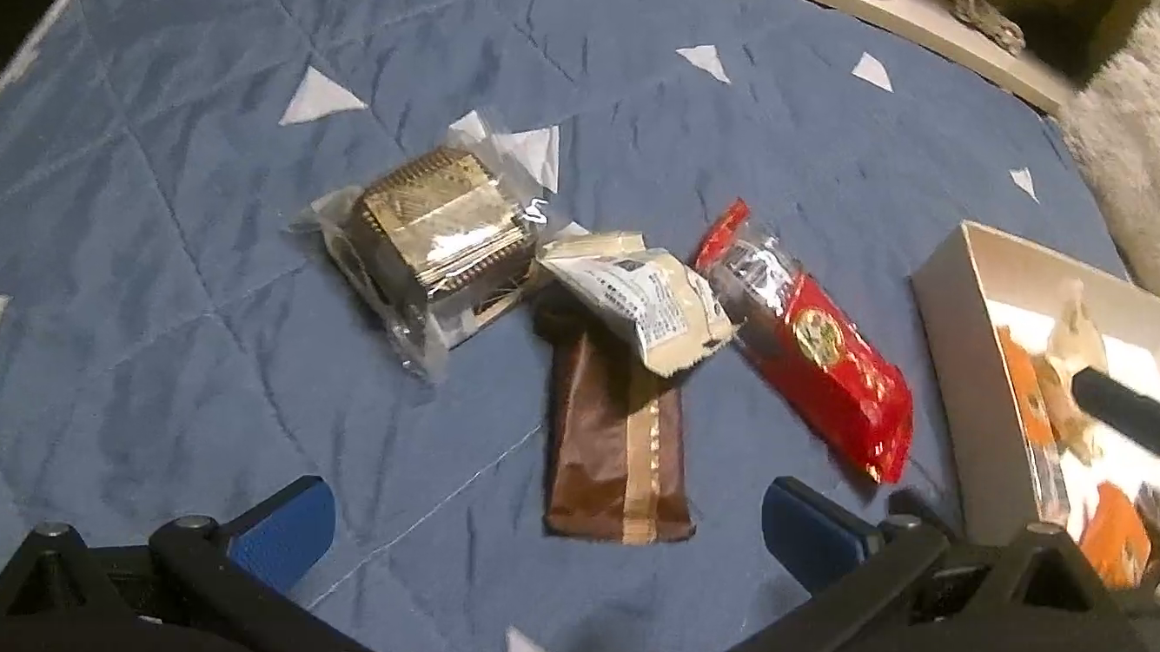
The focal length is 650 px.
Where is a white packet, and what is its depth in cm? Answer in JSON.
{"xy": [646, 306], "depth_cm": 21.7}
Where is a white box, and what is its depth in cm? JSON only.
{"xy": [959, 385], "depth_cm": 27.3}
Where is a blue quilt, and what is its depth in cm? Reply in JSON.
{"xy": [203, 133], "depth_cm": 24.1}
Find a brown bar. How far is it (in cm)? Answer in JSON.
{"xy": [616, 454], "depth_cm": 22.1}
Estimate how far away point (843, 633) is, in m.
0.066
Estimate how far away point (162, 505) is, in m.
0.171
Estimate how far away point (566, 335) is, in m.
0.243
